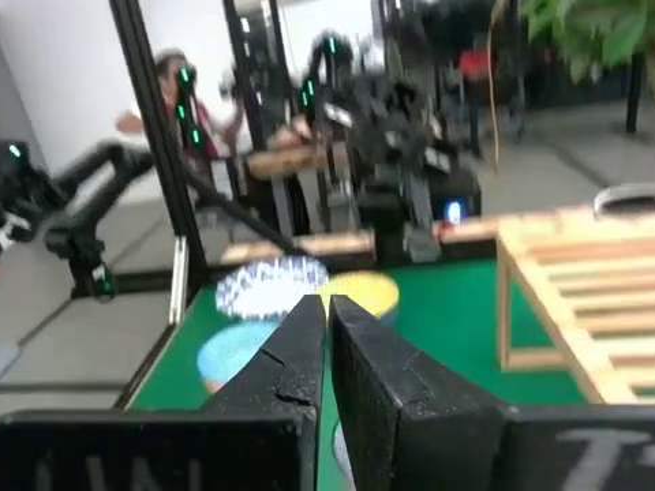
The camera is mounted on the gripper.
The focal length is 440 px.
how far the spot at (579, 397) from the spot at (557, 102)
A: 5.32 m
B: 9.13 m
C: 15.69 m
-> A
How far away does the spot at (557, 102) sit from the point where this was shot?
A: 1.51 m
B: 2.74 m
C: 9.06 m
D: 4.98 m
-> D
Find the distance between the spot at (285, 398) and the camera.
A: 0.06 m
B: 0.13 m
-> A
Taking depth into account, what's the distance between the spot at (93, 30) and the spot at (59, 139)?
A: 0.55 m
B: 0.30 m
C: 1.01 m
-> C
Is the gap between the camera and the spot at (374, 377) smaller than 0.04 m?
A: Yes
B: No
-> B
What's the distance from my viewpoint to the spot at (93, 30)?
A: 2.46 m
B: 7.12 m
C: 5.00 m
D: 3.51 m
-> D
